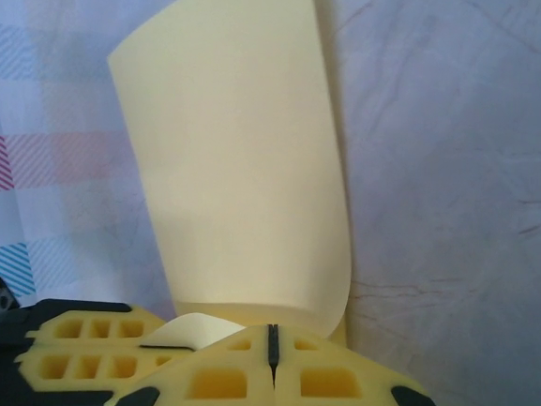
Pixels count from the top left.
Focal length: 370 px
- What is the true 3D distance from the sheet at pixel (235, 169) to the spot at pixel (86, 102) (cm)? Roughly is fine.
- Straight line: 15 cm.
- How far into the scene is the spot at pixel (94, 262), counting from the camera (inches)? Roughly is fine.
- Its depth is about 10 in.
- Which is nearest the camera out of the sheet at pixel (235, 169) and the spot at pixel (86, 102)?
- That would be the sheet at pixel (235, 169).
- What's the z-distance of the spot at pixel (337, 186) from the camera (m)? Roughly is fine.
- It's roughly 0.09 m from the lens.
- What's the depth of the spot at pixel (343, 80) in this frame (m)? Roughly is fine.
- It's roughly 0.08 m from the lens.
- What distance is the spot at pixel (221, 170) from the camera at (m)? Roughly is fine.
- Close to 0.12 m.
